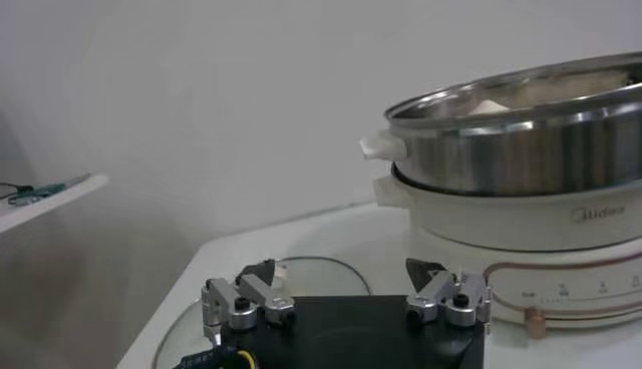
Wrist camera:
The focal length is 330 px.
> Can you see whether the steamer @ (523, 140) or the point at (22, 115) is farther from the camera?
the point at (22, 115)
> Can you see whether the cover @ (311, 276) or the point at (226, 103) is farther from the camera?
the point at (226, 103)
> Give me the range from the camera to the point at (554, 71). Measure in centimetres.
44.6 cm
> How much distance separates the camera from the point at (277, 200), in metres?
0.730 m
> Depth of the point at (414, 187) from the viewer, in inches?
13.7 in
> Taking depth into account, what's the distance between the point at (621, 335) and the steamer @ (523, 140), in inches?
8.2 in
